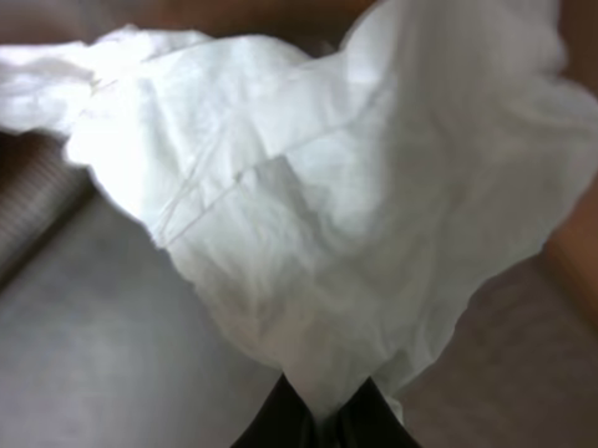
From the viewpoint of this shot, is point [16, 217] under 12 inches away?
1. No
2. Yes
2
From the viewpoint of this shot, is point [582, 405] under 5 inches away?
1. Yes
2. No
2
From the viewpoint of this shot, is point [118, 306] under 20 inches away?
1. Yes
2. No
1
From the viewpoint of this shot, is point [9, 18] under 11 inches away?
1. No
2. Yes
2
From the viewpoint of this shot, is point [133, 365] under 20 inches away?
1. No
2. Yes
2
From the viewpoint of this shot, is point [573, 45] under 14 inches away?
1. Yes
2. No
1
